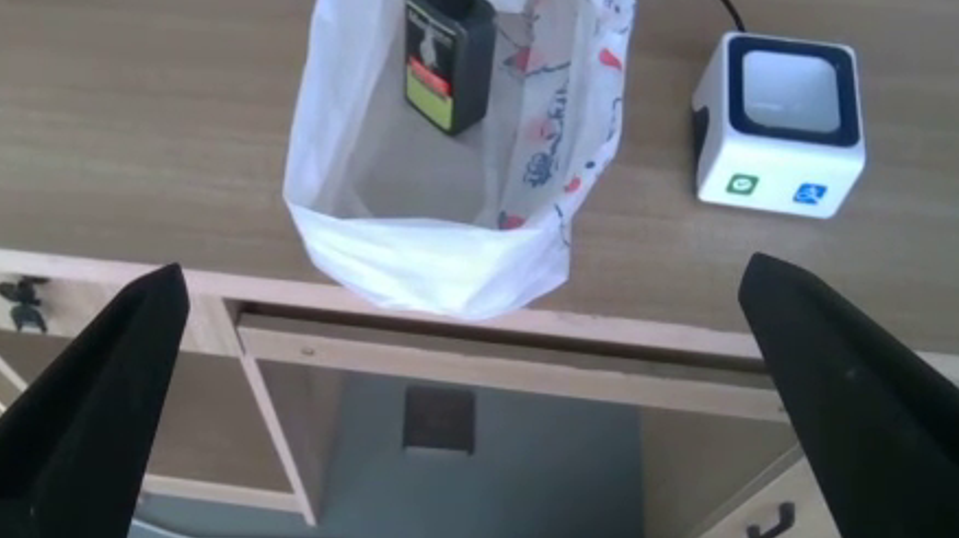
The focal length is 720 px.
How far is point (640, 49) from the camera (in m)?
0.580
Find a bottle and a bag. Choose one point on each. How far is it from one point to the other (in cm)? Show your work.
Bottle: pixel (449, 16), depth ≈ 44.7 cm
Bag: pixel (441, 243), depth ≈ 36.5 cm
Gap across the image ≈ 15.1 cm
Depth gap = 44.7 - 36.5 = 8.2 cm
Straight-line distance = sqrt(gap across the image^2 + depth gap^2) = sqrt(15.1^2 + 8.2^2) = 17.2 cm
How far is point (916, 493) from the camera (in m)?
0.086
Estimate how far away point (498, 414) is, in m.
1.144
